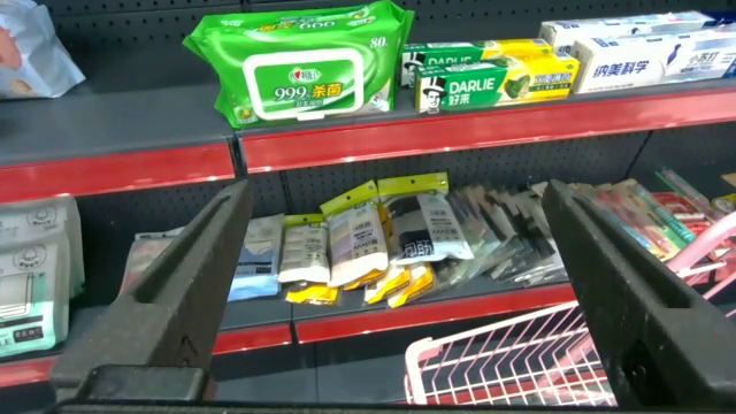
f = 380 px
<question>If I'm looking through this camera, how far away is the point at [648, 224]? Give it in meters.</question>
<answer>0.933 meters.</answer>
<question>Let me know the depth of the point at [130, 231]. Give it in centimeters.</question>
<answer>87.3 centimeters.</answer>
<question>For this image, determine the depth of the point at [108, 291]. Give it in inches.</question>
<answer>30.3 inches.</answer>
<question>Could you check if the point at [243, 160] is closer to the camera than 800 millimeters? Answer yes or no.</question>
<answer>Yes.</answer>
